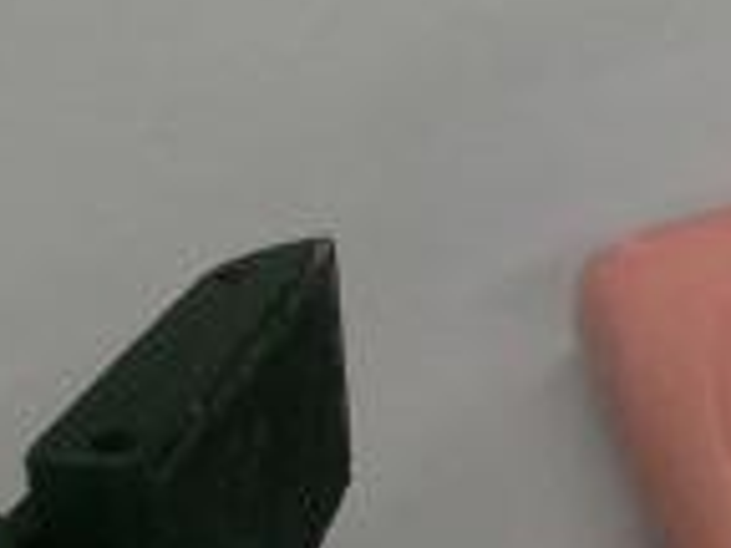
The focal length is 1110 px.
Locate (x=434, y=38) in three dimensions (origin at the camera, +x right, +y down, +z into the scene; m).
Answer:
(0.015, -0.049, 0.232)

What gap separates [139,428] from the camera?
0.244 ft

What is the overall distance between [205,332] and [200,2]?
171 mm

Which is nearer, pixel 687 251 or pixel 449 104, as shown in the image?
pixel 687 251

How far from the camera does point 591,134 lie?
0.700 ft

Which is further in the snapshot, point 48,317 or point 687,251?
point 48,317

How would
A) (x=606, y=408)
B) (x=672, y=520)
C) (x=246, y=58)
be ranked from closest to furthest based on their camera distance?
(x=672, y=520) → (x=606, y=408) → (x=246, y=58)

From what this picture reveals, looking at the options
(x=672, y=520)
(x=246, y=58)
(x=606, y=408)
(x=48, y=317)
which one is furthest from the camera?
(x=246, y=58)

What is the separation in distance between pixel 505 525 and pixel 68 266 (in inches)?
3.64

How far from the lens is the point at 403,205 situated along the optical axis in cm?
21.0

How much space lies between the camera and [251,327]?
0.285 feet

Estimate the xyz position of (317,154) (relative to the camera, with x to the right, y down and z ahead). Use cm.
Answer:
(-0.8, -2.3, 21.9)

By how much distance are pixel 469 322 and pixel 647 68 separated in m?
0.069

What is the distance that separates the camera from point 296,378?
9.1cm

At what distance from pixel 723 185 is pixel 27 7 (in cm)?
15.0

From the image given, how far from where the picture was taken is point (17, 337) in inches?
8.09

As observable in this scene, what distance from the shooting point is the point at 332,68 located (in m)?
0.231

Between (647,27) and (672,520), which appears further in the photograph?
(647,27)

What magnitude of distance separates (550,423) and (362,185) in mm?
61

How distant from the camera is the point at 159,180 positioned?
220mm

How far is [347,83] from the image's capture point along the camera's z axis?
0.228 meters

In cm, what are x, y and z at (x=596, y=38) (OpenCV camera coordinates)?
(4.9, -5.0, 22.7)
